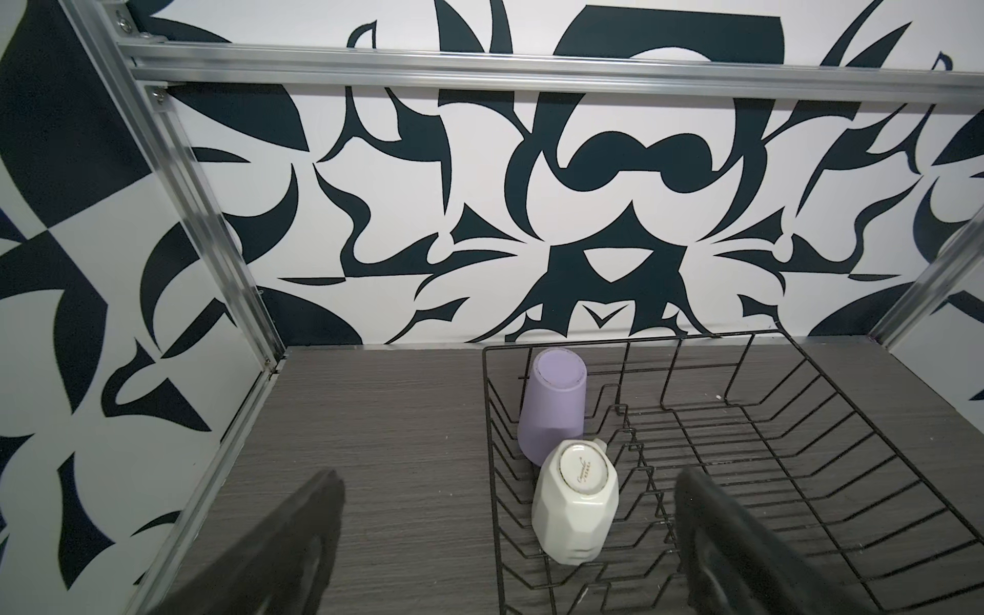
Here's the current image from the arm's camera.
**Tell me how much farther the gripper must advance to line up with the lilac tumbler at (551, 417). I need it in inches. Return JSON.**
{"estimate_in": 8.7}

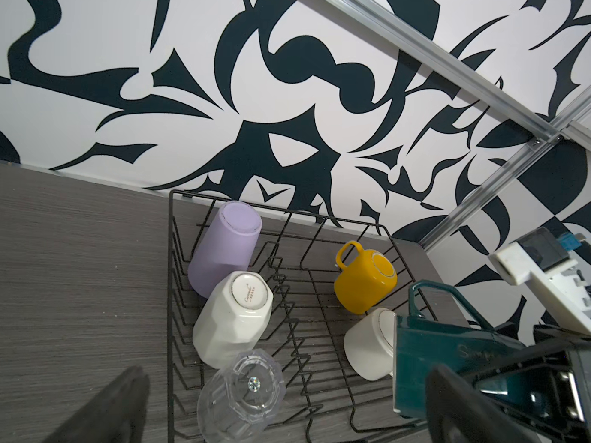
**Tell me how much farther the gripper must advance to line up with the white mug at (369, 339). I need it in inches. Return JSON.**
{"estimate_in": 10.3}

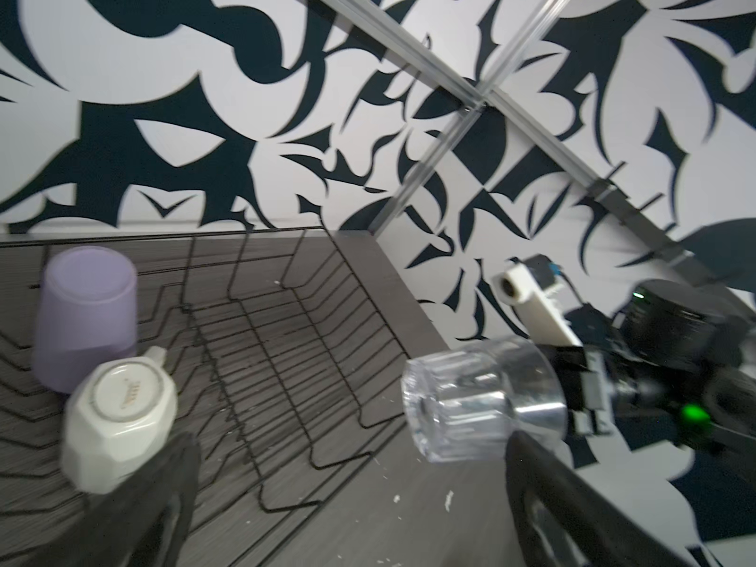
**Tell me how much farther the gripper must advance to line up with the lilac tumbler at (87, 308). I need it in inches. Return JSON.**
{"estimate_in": 5.7}

